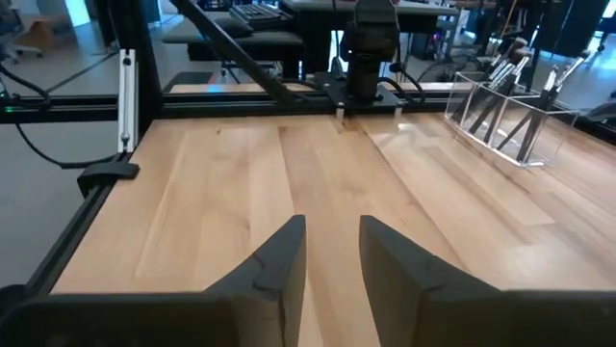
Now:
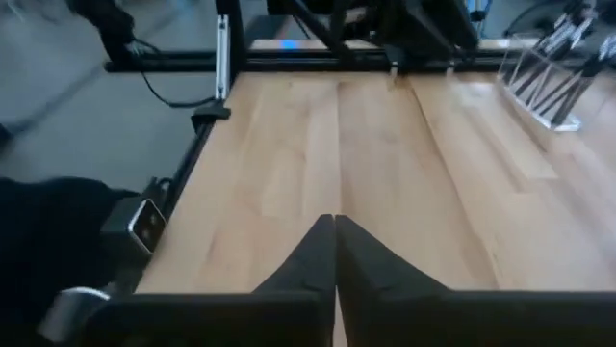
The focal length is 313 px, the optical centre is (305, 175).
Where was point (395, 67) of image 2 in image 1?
[340, 109]
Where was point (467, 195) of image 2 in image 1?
[469, 255]
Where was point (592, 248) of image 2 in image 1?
out of view
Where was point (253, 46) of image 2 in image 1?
[171, 91]
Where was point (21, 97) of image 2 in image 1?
out of view
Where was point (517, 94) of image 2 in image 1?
[472, 133]
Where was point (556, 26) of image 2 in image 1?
[494, 65]
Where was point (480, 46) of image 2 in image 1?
[422, 88]
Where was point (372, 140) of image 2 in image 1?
[332, 192]
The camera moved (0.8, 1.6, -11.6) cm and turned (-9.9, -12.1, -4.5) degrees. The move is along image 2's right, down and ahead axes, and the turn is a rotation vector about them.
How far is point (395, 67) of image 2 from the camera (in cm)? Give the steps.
In image 1: (340, 109)
Lens distortion: small
Without the rotation = (340, 109) rotated by (9.9, 12.1, 4.5) degrees = (422, 51)
Parallax in x = 422 - 395 = 27 px
Pixels from centre = 422 - 305 = 117 px
Depth = (focal length * move right - pixels from centre * move ahead) / parallax = (313 * 0.8 - 117 * (-11.6)) / 27 = (250.4 - (-1357.2)) / 27 = 1607.6 / 27 = 59.5 cm
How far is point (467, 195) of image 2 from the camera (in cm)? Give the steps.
In image 1: (469, 255)
Lens distortion: small
Without the rotation = (469, 255) rotated by (9.9, 12.1, 4.5) degrees = (551, 223)
Parallax in x = 551 - 467 = 84 px
Pixels from centre = 551 - 305 = 246 px
Depth = (focal length * move right - pixels from centre * move ahead) / parallax = (313 * 0.8 - 246 * (-11.6)) / 84 = (250.4 - (-2853.6)) / 84 = 3104 / 84 = 37.0 cm
